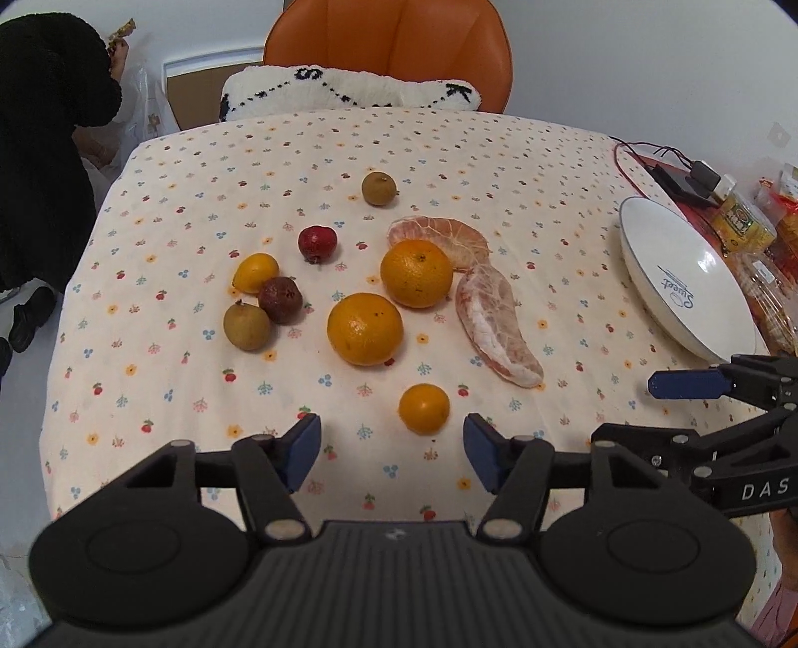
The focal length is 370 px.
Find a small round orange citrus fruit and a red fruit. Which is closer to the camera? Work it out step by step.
Small round orange citrus fruit: pixel (364, 325), depth ≈ 18.2 cm
Red fruit: pixel (317, 242), depth ≈ 22.3 cm
Compare the depths: 18.2 < 22.3
Answer: small round orange citrus fruit
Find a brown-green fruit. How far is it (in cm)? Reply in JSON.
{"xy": [248, 327], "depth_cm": 18.2}
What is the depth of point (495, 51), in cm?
52.3
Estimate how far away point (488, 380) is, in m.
0.213
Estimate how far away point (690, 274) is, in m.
0.317
